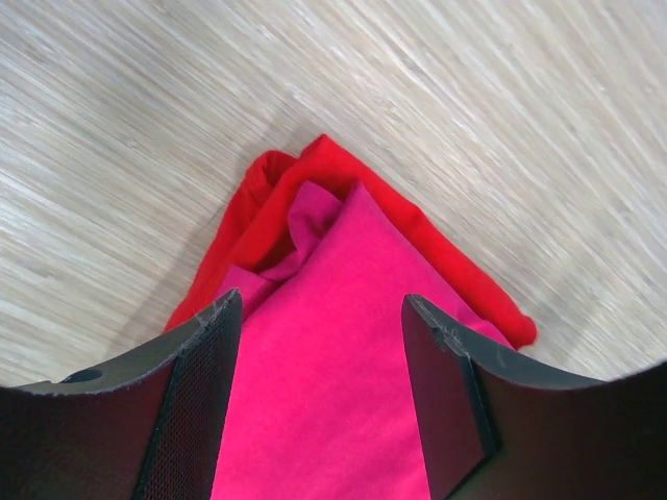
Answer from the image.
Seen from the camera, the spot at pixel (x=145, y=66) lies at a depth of 23.0 cm.
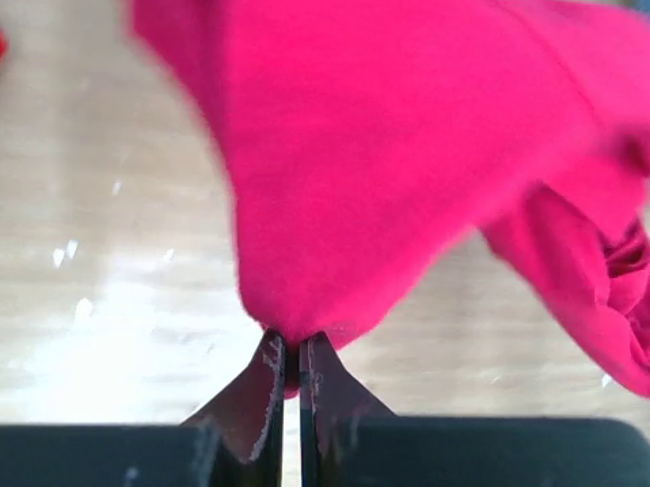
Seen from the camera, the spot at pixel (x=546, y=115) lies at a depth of 20.2 cm.
